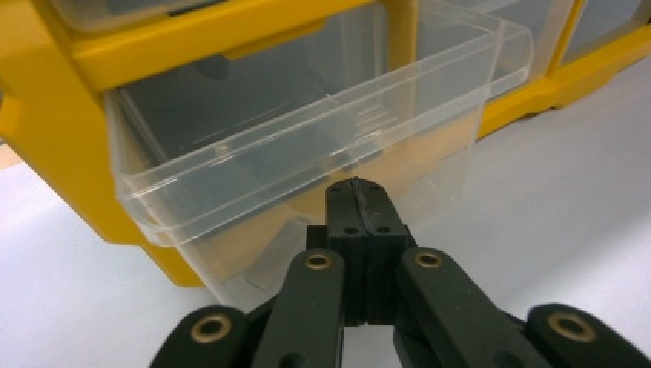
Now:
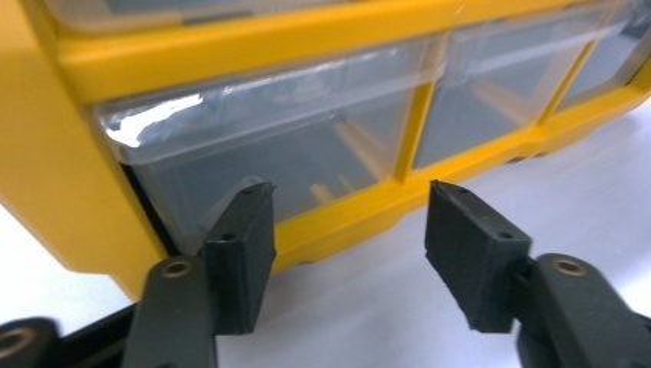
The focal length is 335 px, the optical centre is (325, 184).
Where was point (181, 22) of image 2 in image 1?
[168, 14]
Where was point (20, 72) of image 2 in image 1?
[44, 66]
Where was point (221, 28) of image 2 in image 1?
[201, 13]
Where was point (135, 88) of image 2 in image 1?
[137, 73]
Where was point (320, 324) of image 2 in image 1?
hidden
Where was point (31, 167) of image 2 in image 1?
[64, 147]
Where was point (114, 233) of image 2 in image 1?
hidden
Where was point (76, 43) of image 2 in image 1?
[85, 42]
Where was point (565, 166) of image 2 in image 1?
[585, 116]
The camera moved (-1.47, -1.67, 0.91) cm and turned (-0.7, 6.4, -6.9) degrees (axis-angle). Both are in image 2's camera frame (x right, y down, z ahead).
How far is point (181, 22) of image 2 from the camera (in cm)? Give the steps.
In image 1: (168, 14)
Lens distortion: small
Without the rotation = (168, 14) rotated by (0.7, -6.4, 6.9) degrees = (142, -22)
Parallax in y = -22 - 22 = -44 px
Pixels from centre = -22 - 184 = -206 px
Depth = (focal length * move down - pixels from centre * move ahead) / parallax = (335 * (-1.67) - (-206) * 0.91) / (-44) = (-559.45 - (-187.46)) / (-44) = -371.99 / (-44) = 8.5 cm
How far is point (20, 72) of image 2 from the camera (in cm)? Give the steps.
In image 1: (44, 66)
Lens distortion: small
Without the rotation = (44, 66) rotated by (0.7, -6.4, 6.9) degrees = (-9, 9)
Parallax in y = 9 - 72 = -63 px
Pixels from centre = 9 - 184 = -175 px
Depth = (focal length * move down - pixels from centre * move ahead) / parallax = (335 * (-1.67) - (-175) * 0.91) / (-63) = (-559.45 - (-159.25)) / (-63) = -400.2 / (-63) = 6.4 cm
